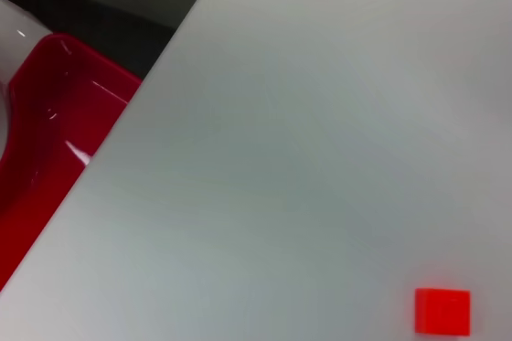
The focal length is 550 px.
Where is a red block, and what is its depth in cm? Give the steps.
Pixel: (442, 309)
Opposite edges: (441, 334), (443, 289)
Size in the image = √((443 - 441)² + (334 - 289)²) = 45 px
Real size ≈ 1.5 cm
Distance = focal length × real size / size in the image = 550 × 1.5 / 45 = 18.3 cm
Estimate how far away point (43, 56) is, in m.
0.650
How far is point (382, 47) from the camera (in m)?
0.211
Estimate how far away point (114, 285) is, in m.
0.193
